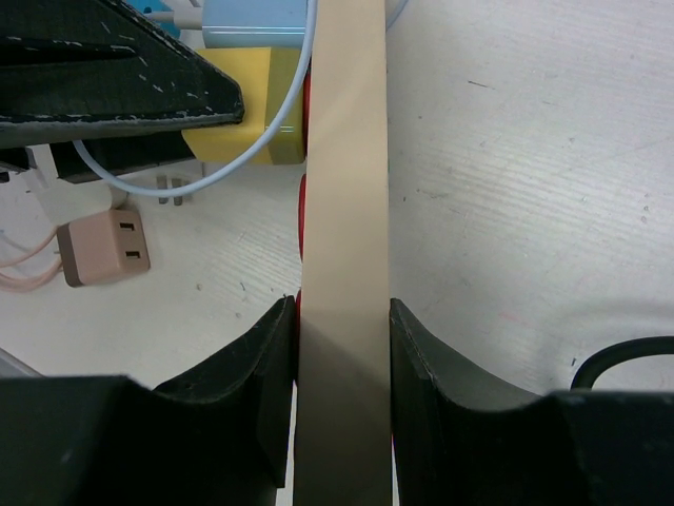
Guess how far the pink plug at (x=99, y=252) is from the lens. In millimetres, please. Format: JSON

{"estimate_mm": 244}

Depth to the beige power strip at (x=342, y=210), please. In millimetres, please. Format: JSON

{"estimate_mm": 136}

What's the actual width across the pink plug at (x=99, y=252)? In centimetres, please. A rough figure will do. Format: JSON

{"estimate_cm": 5}

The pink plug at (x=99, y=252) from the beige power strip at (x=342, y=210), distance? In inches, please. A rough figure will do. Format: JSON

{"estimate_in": 7}

